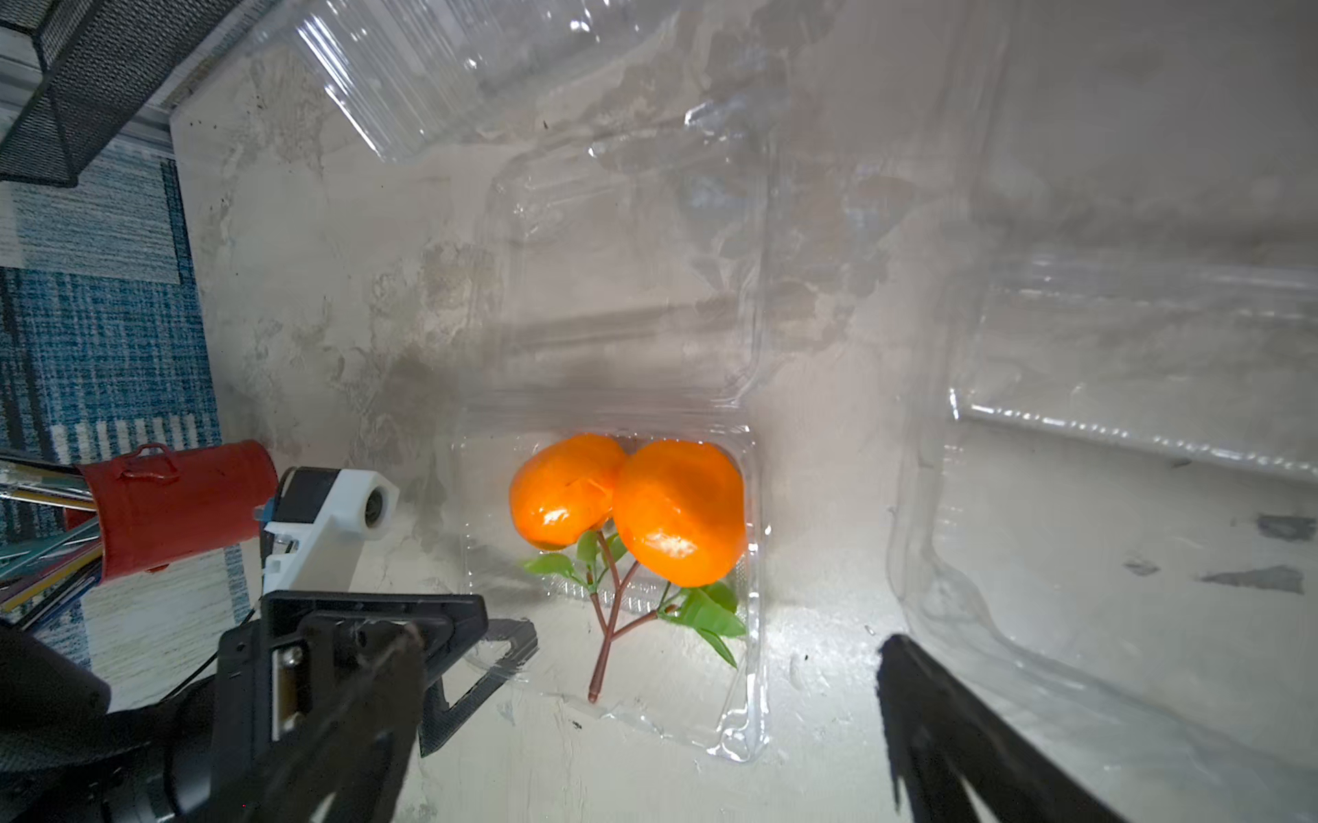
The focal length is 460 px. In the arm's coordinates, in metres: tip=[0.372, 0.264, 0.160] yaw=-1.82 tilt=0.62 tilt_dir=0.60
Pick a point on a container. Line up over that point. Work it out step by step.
Container: pixel (620, 306)
Spot straight below the gripper: (797, 500)
Offset right in the picture ~ -0.098 m
Offset up in the picture ~ 0.092 m
Picture right, in the arm's axes = (cos(yaw), sin(yaw)) = (cos(-1.82), sin(-1.82)) = (-0.247, -0.969)
Picture up, in the arm's axes = (-sin(yaw), cos(yaw)) = (0.969, -0.247)
Move = offset right * picture right + offset up * picture up = -0.098 * (-0.247, -0.969) + 0.092 * (0.969, -0.247) = (0.113, 0.072) m
Target = tip + move = (0.372, 0.264) + (0.113, 0.072) = (0.485, 0.336) m
Distance to move = sqrt(0.113**2 + 0.072**2) = 0.134 m
Lined up before the move (within 0.02 m)? 0.134 >= 0.02, so no
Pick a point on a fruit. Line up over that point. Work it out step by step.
Fruit: pixel (679, 498)
Spot straight below the gripper: (797, 500)
Offset right in the picture ~ -0.038 m
Offset up in the picture ~ 0.008 m
Picture right, in the arm's axes = (cos(yaw), sin(yaw)) = (cos(-1.82), sin(-1.82)) = (-0.247, -0.969)
Picture up, in the arm's axes = (-sin(yaw), cos(yaw)) = (0.969, -0.247)
Move = offset right * picture right + offset up * picture up = -0.038 * (-0.247, -0.969) + 0.008 * (0.969, -0.247) = (0.017, 0.035) m
Target = tip + move = (0.372, 0.264) + (0.017, 0.035) = (0.389, 0.299) m
Distance to move = sqrt(0.017**2 + 0.035**2) = 0.039 m
Lined up before the move (within 0.02 m)? 0.039 >= 0.02, so no
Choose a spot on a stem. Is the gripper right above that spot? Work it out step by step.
Stem: pixel (597, 678)
Spot straight below the gripper: (797, 500)
Offset right in the picture ~ -0.119 m
Offset up in the picture ~ -0.122 m
Picture right, in the arm's axes = (cos(yaw), sin(yaw)) = (cos(-1.82), sin(-1.82)) = (-0.247, -0.969)
Picture up, in the arm's axes = (-sin(yaw), cos(yaw)) = (0.969, -0.247)
Move = offset right * picture right + offset up * picture up = -0.119 * (-0.247, -0.969) + (-0.122) * (0.969, -0.247) = (-0.089, 0.145) m
Target = tip + move = (0.372, 0.264) + (-0.089, 0.145) = (0.283, 0.409) m
Distance to move = sqrt((-0.089)**2 + 0.145**2) = 0.170 m
Lined up (within 0.02 m)? 0.170 >= 0.02, so no
